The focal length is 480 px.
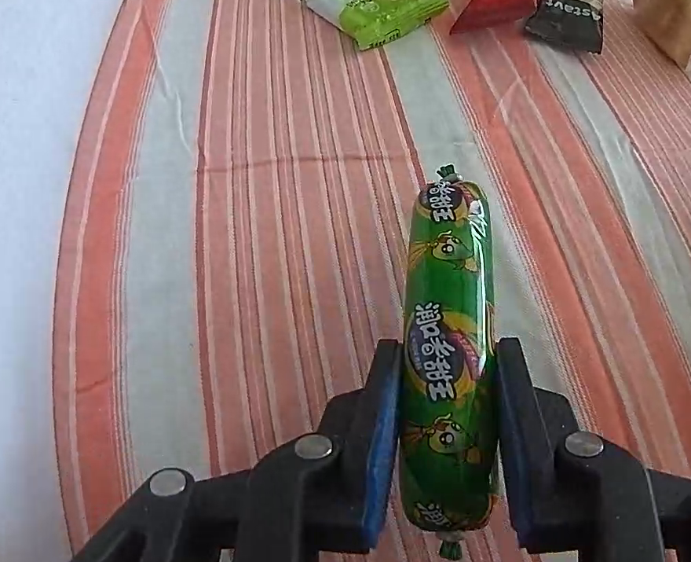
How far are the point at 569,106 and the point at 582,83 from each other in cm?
2.4

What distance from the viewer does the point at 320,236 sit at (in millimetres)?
160

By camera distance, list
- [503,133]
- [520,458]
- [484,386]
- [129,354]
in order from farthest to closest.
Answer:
1. [503,133]
2. [129,354]
3. [484,386]
4. [520,458]

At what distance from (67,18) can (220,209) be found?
106mm

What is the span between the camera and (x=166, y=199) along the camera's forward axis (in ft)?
0.539

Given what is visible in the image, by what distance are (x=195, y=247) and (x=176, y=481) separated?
9.6 cm

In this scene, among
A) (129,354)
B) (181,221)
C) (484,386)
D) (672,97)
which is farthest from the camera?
(672,97)

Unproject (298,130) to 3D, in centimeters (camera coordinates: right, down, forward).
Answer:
(-1.9, -5.7, 18.1)

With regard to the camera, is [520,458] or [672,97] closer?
[520,458]

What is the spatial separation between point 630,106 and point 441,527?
21.6 centimetres

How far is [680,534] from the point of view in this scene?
0.057 metres

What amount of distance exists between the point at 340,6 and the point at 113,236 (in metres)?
0.147

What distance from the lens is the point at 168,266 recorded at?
0.501 ft

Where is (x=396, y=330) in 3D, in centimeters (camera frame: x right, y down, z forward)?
(1.5, 1.5, 14.7)

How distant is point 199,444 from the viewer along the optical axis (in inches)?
5.08

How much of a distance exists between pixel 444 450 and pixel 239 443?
0.061 m

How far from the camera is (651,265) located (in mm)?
159

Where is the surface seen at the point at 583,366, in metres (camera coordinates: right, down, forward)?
(0.075, 0.029, 0.141)

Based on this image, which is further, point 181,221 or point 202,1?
point 202,1

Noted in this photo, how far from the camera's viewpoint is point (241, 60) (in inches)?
7.81

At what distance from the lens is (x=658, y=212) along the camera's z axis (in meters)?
0.171

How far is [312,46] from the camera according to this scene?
0.204 metres

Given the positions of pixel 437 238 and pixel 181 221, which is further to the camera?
pixel 181 221
